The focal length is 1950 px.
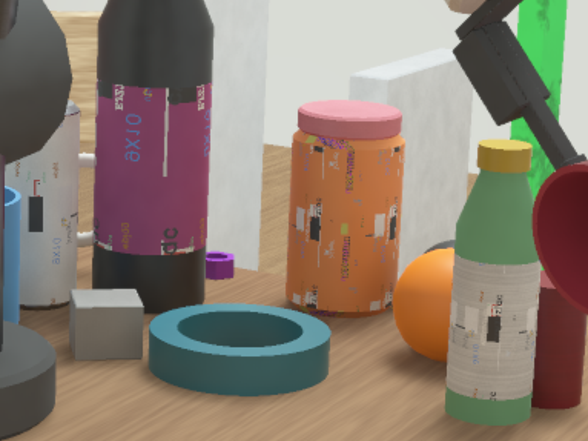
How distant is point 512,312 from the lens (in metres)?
1.082

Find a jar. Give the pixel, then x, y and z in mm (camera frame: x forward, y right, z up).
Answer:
(344,208), at (1268, 33, 8)

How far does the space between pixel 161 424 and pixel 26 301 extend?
9.02 inches

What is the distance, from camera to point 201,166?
4.191 feet

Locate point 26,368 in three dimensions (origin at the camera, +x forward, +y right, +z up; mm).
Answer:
(1047, -143, -79)

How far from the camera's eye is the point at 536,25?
2.788m

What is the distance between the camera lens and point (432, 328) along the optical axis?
117.5cm

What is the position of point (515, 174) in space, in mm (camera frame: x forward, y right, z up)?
(1076, 122, 25)

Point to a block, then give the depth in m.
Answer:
(106,324), 1.175 m

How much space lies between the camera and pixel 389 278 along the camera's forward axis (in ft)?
4.249

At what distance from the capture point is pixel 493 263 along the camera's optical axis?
1075 mm

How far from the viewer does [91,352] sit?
1.178 m

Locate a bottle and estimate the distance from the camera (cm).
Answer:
(154, 106), 124.7 cm

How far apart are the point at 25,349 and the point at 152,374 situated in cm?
10.5

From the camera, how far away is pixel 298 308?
1.306m
